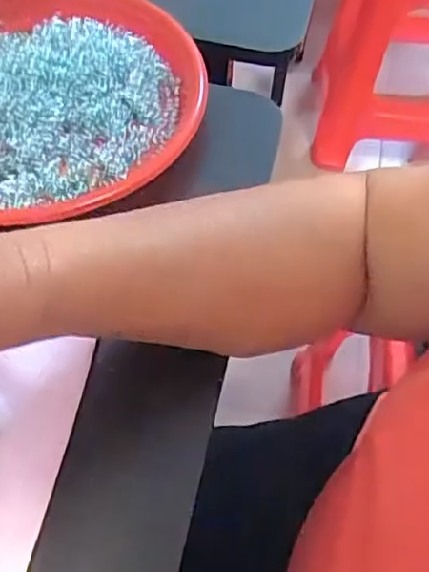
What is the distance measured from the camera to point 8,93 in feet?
1.37

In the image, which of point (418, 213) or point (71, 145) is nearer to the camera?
point (418, 213)

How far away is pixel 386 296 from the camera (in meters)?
0.34

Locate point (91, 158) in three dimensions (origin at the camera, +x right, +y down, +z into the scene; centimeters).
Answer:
(-8.1, -8.6, 41.5)

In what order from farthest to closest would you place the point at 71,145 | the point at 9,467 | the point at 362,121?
1. the point at 362,121
2. the point at 71,145
3. the point at 9,467

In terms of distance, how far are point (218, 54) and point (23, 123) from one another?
0.606ft

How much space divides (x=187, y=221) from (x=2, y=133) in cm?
17.8

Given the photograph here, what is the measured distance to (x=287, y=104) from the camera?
165.8 cm

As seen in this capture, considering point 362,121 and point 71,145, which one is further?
point 362,121

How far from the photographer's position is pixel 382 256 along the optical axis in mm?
338

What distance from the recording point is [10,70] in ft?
1.40

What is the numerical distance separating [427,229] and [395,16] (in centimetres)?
109.9

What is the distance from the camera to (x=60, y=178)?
40.3cm

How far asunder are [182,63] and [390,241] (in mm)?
243

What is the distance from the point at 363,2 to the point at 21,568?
1165mm

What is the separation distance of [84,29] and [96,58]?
27 millimetres

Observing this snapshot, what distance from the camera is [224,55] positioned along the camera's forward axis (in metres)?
0.51

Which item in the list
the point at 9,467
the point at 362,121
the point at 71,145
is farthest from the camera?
the point at 362,121

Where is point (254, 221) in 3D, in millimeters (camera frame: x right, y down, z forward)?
(20, -34, 321)

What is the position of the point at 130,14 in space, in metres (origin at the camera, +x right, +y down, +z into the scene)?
(-0.067, -0.214, 0.483)

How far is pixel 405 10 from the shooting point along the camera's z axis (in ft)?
4.08

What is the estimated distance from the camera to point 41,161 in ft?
1.33

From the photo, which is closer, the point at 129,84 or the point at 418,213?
the point at 418,213
